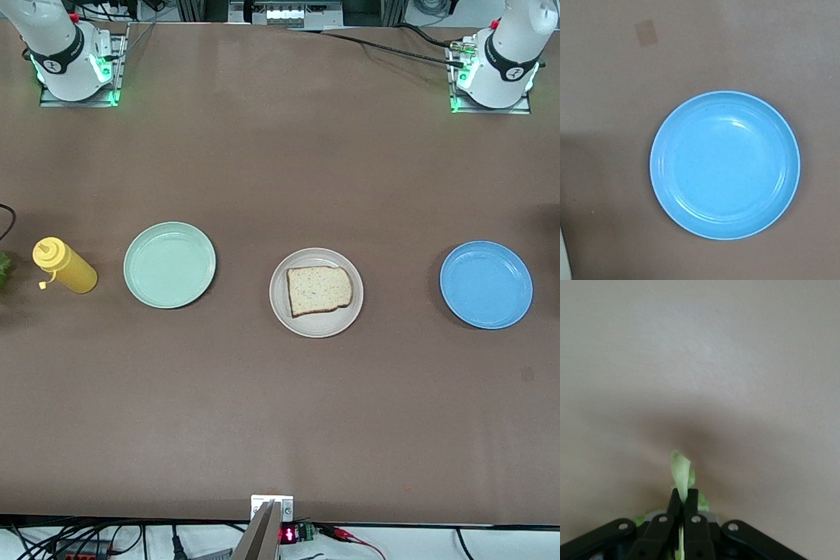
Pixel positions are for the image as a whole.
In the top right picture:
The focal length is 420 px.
Grasp planning: width of the blue plate at (x=726, y=164)?
A: 19.9 centimeters
B: 43.5 centimeters
A: 19.9 centimeters
